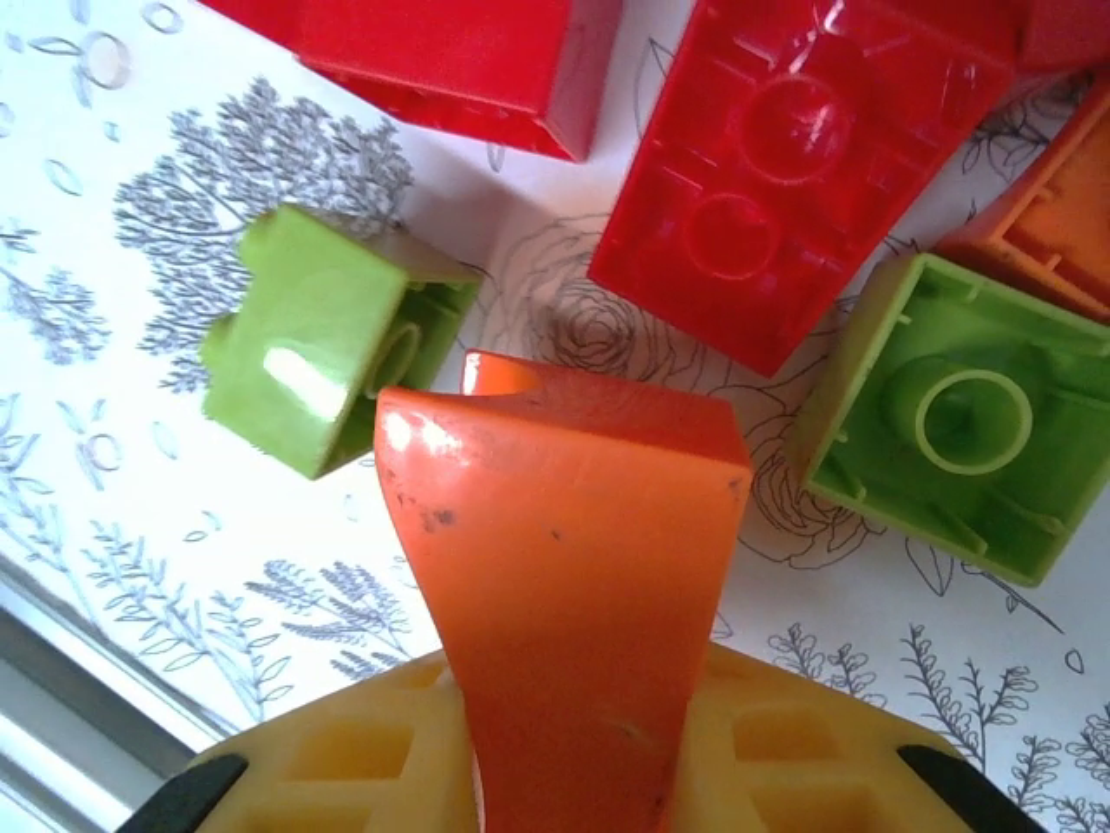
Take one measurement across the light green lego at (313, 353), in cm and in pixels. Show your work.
Actual span ≈ 3.2 cm
Endpoints: (263, 452), (369, 247)
Span in pixels = √((369 - 263)² + (452 - 247)²) = 231 px
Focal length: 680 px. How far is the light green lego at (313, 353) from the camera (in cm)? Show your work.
Depth = focal length · actual span / span in pixels = 680 · 3.2 / 231 = 9.4 cm
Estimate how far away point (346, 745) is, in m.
0.071
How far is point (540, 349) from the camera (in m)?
0.113
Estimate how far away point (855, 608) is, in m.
0.111
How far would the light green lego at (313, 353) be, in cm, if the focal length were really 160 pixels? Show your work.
Depth = focal length · actual span / span in pixels = 160 · 3.2 / 231 = 2.2 cm
